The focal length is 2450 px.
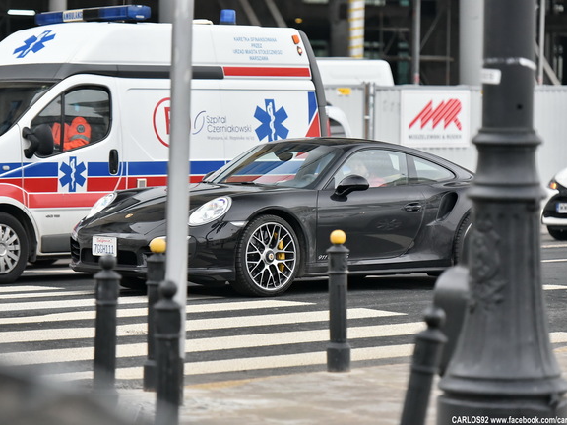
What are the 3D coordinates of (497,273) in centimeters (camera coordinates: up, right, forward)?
(-24, 83, 954)

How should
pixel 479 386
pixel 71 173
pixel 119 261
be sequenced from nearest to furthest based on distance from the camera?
1. pixel 479 386
2. pixel 119 261
3. pixel 71 173

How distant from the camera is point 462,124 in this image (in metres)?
47.2

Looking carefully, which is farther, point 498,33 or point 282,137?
point 282,137

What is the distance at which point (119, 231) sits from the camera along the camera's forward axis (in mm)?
21585

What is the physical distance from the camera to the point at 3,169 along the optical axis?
24528mm

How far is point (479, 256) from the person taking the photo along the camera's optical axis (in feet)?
31.6

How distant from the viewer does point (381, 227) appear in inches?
905

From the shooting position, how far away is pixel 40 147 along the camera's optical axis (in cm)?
2465

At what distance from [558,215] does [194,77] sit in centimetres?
1090

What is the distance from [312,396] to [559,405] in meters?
2.83

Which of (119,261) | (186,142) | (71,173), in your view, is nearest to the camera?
(186,142)

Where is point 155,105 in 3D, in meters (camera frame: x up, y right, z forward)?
(1.17, -1.40, 26.77)

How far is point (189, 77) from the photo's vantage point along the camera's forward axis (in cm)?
1243

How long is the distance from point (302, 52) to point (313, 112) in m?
0.77

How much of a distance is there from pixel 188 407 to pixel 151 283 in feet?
3.97

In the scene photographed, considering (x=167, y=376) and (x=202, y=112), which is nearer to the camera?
(x=167, y=376)

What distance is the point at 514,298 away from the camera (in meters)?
9.53

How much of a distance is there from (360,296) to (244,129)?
6.04 metres

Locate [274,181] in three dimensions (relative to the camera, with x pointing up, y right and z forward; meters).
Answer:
(0.29, -0.09, 23.08)

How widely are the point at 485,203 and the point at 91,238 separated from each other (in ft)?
41.3

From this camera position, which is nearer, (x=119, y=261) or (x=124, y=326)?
(x=124, y=326)

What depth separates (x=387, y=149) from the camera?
23824 millimetres
